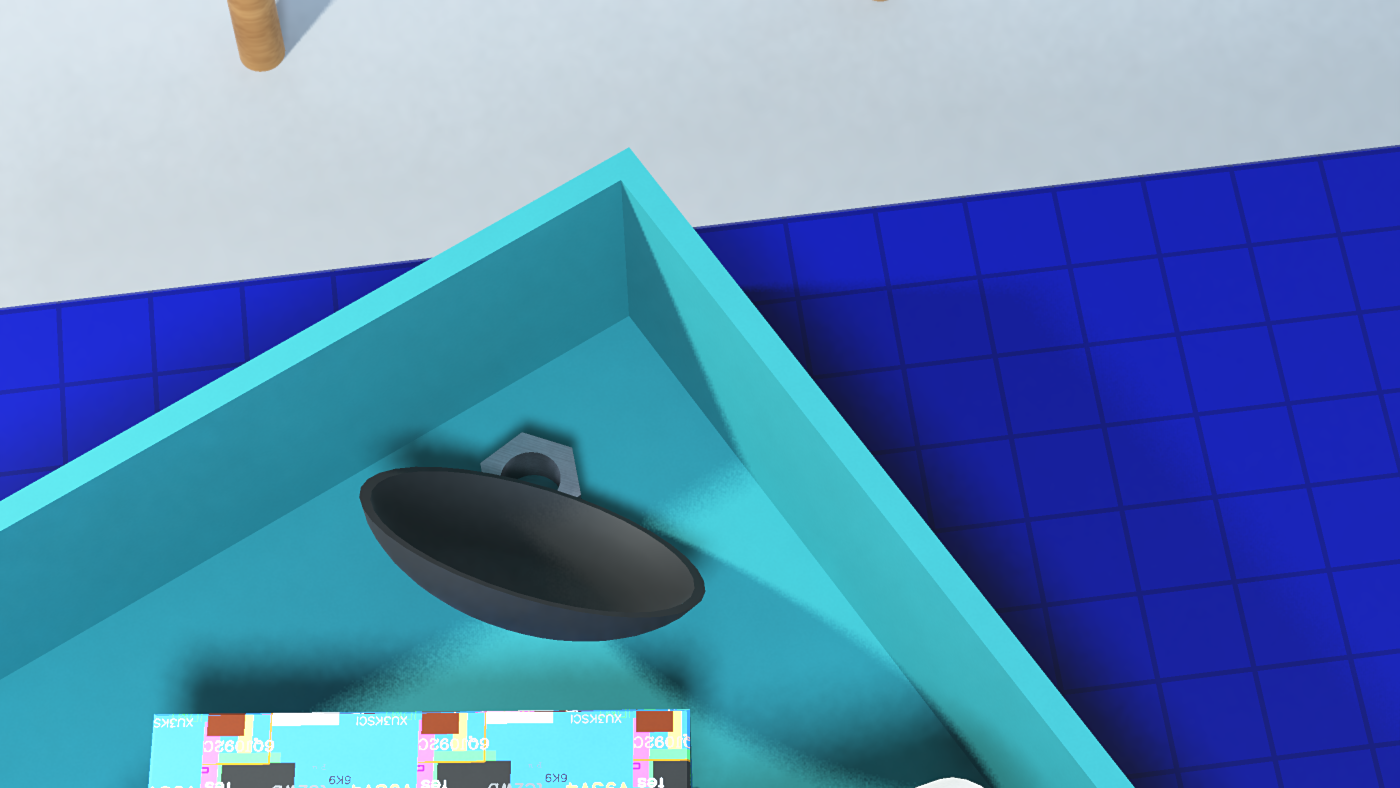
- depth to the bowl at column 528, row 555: 0.93 metres
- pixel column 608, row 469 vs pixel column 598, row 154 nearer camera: pixel column 608, row 469
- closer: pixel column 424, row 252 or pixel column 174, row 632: pixel column 174, row 632
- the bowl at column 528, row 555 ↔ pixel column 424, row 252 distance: 1.11 metres
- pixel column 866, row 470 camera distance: 0.88 metres
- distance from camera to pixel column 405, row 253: 2.02 metres
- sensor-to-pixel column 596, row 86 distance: 2.08 metres
